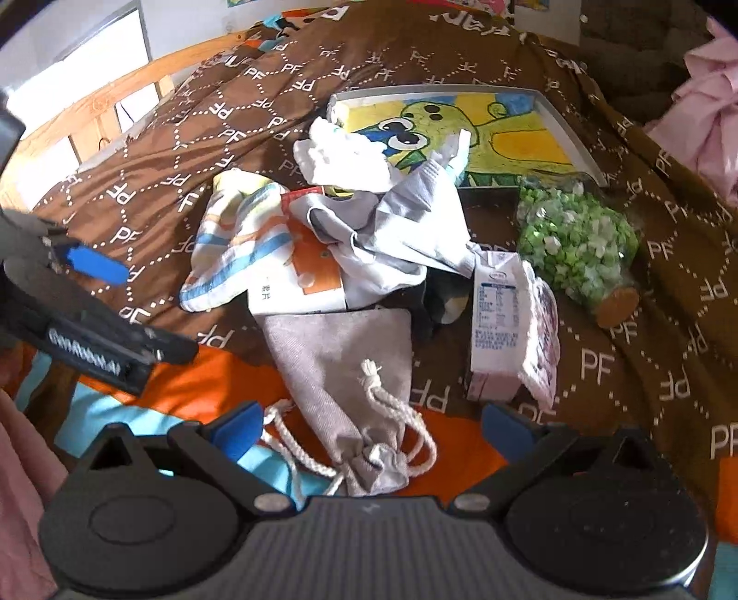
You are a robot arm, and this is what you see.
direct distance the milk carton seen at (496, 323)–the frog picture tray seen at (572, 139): 373 mm
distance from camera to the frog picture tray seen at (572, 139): 385 mm
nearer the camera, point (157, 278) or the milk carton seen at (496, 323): the milk carton seen at (496, 323)
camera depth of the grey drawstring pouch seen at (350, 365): 241 mm
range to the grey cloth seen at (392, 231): 220 mm
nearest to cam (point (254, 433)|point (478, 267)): point (254, 433)
